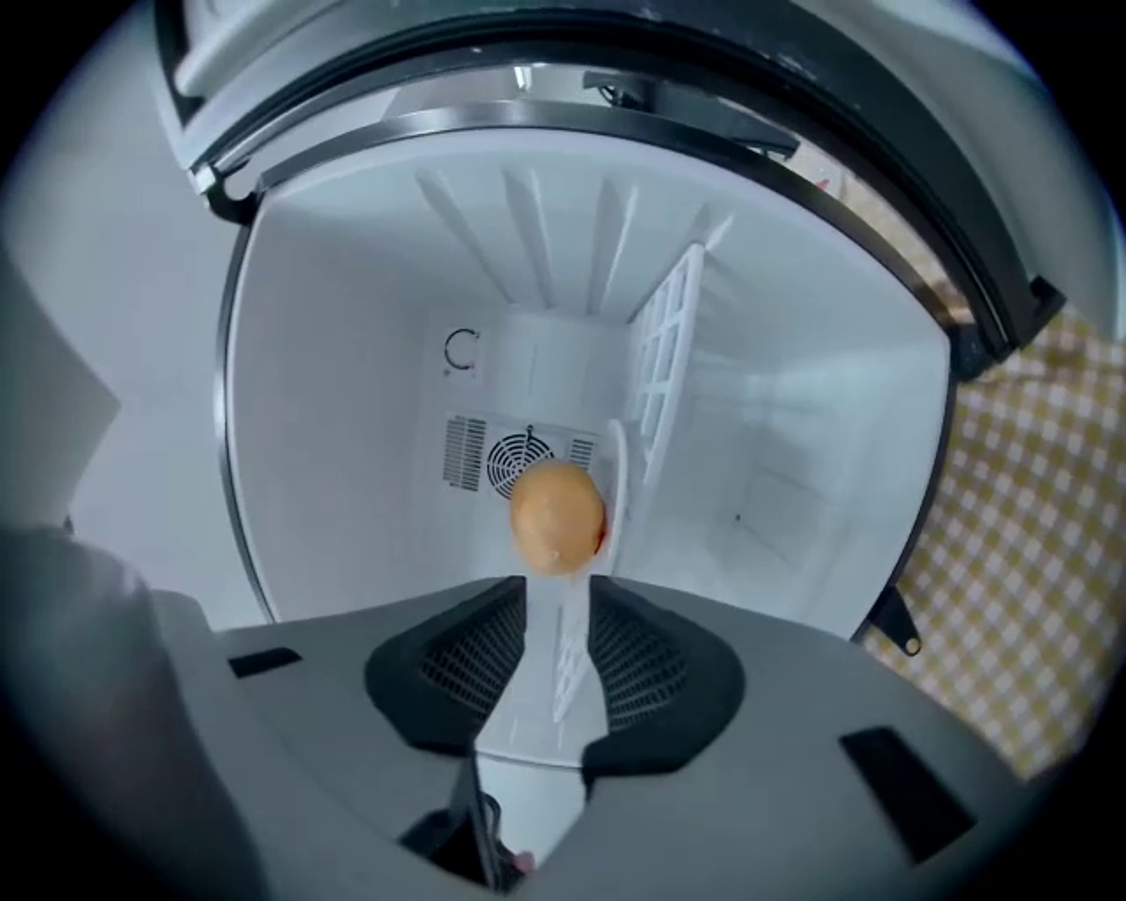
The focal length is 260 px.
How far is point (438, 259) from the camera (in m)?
0.16
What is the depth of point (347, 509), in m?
0.21
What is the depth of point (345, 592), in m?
0.21
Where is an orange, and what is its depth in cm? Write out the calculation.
Position in the image: (556, 516)
Endpoints: (558, 461), (558, 576)
Apparent size = 576 - 461 = 115 px
Actual size ≈ 7.0 cm
Distance from the camera = focal length * actual size / apparent size = 260 * 7.0 / 115 = 15.8 cm
